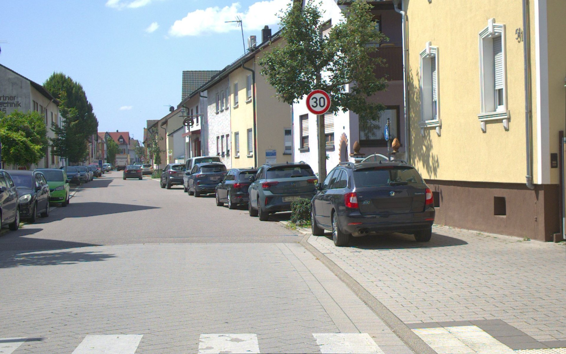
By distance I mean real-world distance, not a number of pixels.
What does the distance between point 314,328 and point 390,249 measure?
8.19 m

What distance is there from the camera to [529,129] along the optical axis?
17.9 metres

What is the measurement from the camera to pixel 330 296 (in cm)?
1203

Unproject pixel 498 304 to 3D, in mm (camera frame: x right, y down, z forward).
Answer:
(2300, 1376, 10690)

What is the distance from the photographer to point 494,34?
63.4ft

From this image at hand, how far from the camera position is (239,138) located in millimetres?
58508

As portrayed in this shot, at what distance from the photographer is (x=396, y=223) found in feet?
56.7

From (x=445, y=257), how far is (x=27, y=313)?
736 cm

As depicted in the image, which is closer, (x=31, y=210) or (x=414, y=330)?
(x=414, y=330)

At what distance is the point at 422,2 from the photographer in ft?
77.8

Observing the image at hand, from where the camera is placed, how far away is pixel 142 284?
13.1 m

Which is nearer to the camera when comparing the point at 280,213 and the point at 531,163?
the point at 531,163

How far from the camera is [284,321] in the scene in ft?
32.8

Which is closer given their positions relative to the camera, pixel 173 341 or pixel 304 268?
pixel 173 341

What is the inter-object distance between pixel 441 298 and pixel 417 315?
45.9 inches

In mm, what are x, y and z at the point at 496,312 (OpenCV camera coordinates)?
(2163, 1391, 10141)

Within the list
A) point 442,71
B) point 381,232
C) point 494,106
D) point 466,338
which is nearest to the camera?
point 466,338

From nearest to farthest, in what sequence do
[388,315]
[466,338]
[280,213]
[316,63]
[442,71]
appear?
[466,338]
[388,315]
[442,71]
[316,63]
[280,213]

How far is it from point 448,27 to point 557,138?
5614mm

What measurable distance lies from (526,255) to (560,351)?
779 centimetres

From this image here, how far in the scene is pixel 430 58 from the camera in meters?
23.2

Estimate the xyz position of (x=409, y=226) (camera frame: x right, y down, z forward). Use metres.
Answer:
(2.20, 0.90, 17.27)

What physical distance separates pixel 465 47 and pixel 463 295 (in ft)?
34.4
